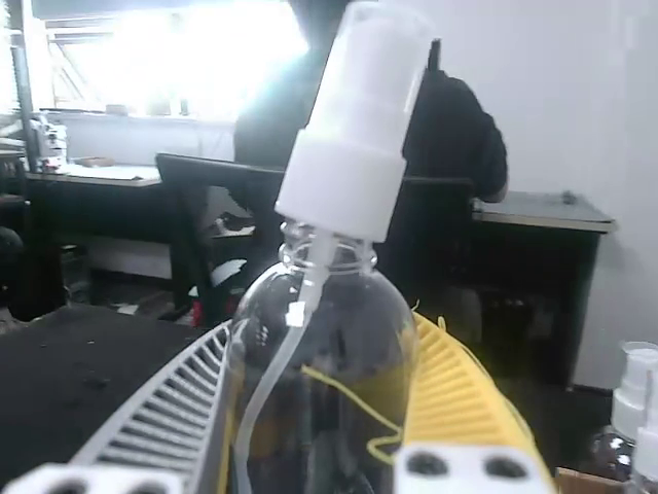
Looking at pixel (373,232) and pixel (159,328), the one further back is pixel (159,328).
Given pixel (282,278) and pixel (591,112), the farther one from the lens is pixel (591,112).
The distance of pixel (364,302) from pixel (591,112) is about 1870 mm.
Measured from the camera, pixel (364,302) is 98 mm away.
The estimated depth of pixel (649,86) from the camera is 1468 mm.
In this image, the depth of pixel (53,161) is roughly 2408 mm.
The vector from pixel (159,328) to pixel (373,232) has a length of 481 mm.
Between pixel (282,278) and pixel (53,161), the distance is 2698 mm.
